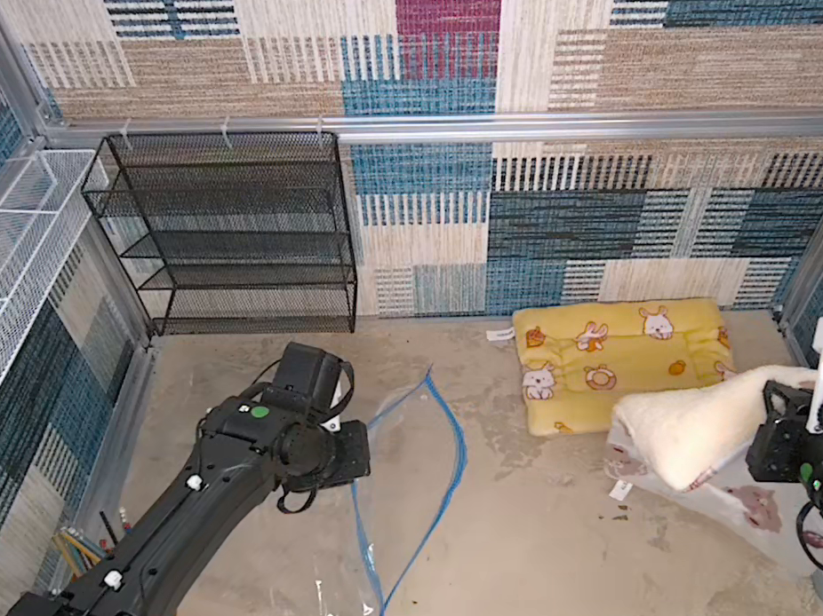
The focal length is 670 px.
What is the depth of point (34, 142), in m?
0.925
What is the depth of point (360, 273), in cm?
117.0
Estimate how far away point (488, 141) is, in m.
1.000
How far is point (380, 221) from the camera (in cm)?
111.2
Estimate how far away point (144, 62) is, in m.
0.887
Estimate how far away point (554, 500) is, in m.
1.001
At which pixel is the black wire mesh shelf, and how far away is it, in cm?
(219, 233), 110.8 cm
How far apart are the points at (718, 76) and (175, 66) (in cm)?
73.1
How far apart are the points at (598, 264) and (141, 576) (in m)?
0.936
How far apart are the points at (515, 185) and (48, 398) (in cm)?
76.8
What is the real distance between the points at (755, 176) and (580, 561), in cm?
65.2
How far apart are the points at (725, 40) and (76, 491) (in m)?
1.134
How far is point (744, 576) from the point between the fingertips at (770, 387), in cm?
41.0
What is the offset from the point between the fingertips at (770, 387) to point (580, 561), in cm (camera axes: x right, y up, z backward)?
-11.1, -24.4, -31.5
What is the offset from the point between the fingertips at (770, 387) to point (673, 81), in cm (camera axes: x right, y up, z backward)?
1.3, 42.0, -29.9
